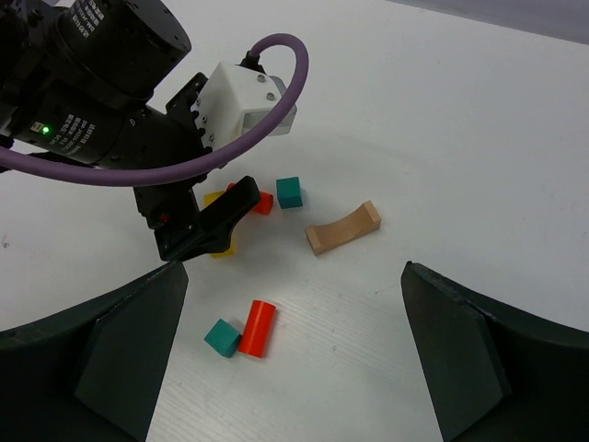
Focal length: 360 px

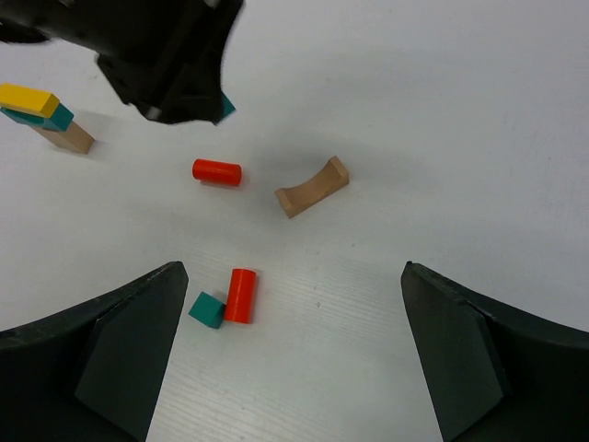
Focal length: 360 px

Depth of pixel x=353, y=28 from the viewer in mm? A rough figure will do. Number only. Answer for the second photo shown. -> 463
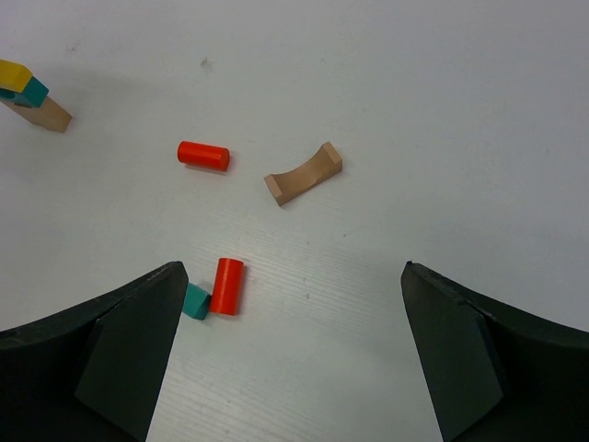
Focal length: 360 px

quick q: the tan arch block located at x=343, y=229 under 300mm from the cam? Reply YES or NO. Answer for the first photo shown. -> NO.
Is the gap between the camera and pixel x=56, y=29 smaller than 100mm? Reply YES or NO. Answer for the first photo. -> NO.
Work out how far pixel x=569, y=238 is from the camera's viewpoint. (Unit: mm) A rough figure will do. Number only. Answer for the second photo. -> 327
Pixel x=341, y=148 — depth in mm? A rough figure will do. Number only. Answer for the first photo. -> 432
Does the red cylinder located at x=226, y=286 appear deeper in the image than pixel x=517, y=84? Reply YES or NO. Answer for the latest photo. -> NO.
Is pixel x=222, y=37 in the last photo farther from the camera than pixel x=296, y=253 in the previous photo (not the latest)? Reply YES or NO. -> YES.
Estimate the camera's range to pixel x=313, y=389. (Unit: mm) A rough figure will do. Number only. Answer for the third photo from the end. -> 327
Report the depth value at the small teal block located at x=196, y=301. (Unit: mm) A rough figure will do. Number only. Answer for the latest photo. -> 321
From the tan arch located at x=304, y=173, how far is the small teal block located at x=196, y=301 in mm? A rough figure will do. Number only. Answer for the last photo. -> 160
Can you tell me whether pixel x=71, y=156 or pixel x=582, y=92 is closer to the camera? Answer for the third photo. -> pixel x=582, y=92
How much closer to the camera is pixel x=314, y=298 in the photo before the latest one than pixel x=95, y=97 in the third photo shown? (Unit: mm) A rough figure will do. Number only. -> 96
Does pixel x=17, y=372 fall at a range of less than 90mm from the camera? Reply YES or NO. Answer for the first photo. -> YES.
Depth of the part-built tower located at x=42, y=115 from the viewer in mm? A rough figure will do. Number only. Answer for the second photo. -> 387
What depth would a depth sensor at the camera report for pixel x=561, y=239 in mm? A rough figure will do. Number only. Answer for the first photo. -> 353
